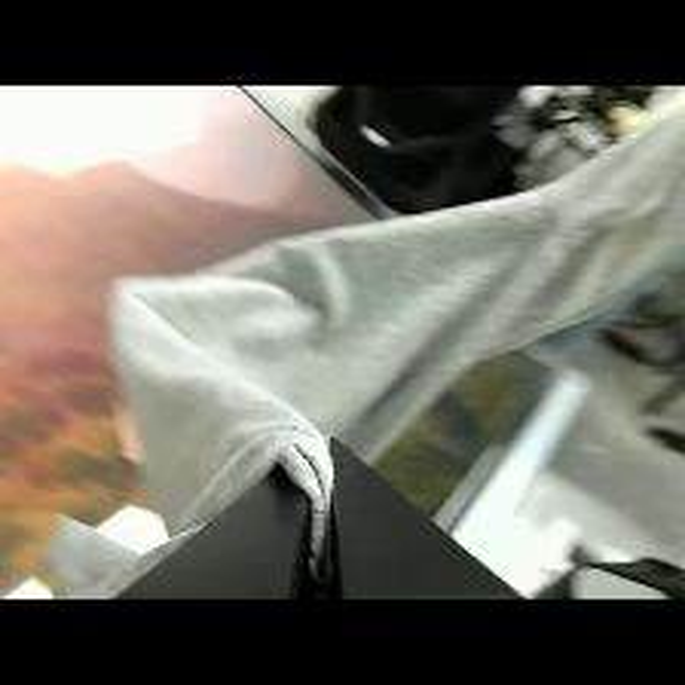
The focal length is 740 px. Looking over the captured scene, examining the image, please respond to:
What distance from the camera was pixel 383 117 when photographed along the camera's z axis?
189.7cm

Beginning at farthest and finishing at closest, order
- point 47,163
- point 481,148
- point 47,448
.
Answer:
point 481,148 > point 47,163 > point 47,448

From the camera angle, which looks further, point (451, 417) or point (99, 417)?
point (451, 417)

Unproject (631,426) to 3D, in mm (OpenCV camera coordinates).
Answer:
(512, 121, 1203)

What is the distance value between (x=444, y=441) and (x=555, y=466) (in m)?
0.183

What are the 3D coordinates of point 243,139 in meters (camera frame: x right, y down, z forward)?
(-0.123, -0.346, 1.185)

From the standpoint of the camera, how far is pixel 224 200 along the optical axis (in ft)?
3.470

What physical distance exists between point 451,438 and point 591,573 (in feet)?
0.956

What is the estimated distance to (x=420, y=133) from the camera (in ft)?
6.251

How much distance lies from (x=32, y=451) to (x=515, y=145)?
5.582 ft

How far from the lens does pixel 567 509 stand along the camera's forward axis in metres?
0.990

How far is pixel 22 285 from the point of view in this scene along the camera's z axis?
78.9 centimetres

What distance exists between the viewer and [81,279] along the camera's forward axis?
32.84 inches

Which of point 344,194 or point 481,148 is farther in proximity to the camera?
point 481,148

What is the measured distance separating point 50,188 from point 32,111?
15.0 centimetres

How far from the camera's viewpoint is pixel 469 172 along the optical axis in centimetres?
203.0

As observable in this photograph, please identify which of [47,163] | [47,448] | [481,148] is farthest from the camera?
[481,148]

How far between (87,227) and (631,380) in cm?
242.2

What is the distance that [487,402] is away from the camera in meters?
1.070

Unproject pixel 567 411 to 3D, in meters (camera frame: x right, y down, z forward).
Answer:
(0.386, 0.091, 1.141)

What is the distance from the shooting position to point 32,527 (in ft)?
2.084

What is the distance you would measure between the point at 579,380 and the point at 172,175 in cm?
72.5
